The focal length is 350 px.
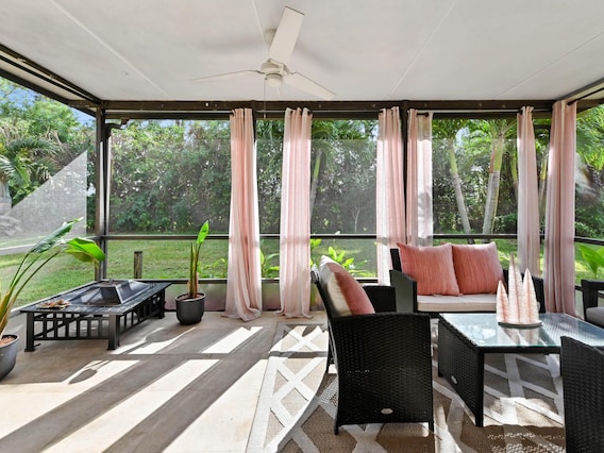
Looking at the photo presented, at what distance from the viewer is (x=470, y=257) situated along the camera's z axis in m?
3.32

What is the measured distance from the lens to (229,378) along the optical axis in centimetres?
253

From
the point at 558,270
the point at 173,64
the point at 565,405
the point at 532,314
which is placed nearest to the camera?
the point at 565,405

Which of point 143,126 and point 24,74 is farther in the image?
point 143,126

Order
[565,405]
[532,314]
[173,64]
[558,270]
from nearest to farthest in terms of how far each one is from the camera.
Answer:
[565,405] → [532,314] → [173,64] → [558,270]

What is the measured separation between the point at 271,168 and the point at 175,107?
133 cm

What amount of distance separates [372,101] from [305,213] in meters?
1.55

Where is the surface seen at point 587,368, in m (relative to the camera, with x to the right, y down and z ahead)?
(0.90, 0.45, 1.07)

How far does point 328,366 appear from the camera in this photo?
2546 mm

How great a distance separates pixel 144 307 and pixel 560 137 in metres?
4.94

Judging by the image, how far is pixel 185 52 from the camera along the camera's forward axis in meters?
2.96

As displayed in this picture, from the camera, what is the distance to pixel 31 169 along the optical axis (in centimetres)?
350

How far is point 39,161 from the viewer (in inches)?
143

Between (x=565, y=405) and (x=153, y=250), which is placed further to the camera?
(x=153, y=250)

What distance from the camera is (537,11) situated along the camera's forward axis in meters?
2.27

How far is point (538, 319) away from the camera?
2.29 m

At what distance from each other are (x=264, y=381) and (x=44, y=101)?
368cm

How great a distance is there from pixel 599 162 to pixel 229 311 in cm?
522

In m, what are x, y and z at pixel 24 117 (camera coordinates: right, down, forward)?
(-2.70, -1.06, 3.50)

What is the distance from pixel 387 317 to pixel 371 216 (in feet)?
8.83

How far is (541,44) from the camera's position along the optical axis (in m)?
2.71

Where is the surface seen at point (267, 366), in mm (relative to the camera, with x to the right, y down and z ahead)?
(-262, 1071, 2689)

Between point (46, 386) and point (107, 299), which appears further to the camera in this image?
point (107, 299)
